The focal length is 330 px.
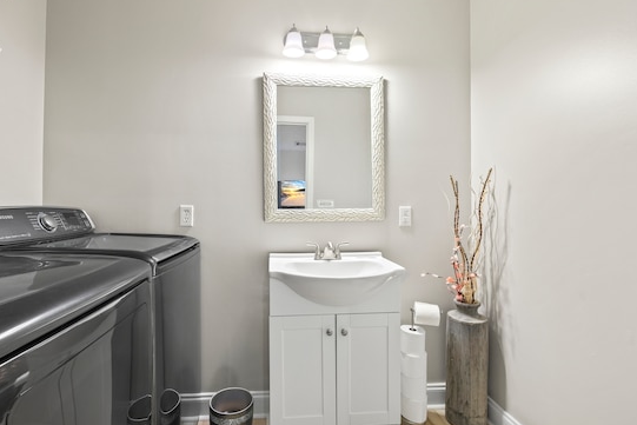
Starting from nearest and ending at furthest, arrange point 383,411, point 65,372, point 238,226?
1. point 65,372
2. point 383,411
3. point 238,226

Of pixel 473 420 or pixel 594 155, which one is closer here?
pixel 594 155

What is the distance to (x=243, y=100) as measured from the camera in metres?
1.82

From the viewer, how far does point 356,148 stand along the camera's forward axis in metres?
1.92

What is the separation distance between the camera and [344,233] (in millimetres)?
1906

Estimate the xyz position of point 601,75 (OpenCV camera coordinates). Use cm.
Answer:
(101, -49, 126)

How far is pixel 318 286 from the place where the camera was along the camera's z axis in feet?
4.63

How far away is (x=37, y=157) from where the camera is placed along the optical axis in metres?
1.61

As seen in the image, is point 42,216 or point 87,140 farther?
point 87,140

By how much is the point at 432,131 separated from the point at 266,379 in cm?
174

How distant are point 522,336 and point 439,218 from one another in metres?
0.71

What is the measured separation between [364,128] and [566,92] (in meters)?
0.91

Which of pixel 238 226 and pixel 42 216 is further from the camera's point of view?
pixel 238 226

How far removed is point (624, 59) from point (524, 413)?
1.52 metres

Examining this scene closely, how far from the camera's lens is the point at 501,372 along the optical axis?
175 cm

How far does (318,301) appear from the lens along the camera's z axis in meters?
1.47

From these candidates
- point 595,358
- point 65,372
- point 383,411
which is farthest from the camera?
point 383,411

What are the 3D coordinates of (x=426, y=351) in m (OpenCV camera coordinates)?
(0.63, 0.82, 1.97)

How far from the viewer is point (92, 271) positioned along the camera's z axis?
747mm

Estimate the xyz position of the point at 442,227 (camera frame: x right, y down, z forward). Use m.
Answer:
(0.72, 0.09, 1.98)

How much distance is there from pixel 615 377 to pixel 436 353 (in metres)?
0.89

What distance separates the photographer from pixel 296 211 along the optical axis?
6.05ft

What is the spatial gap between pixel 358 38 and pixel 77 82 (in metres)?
1.56
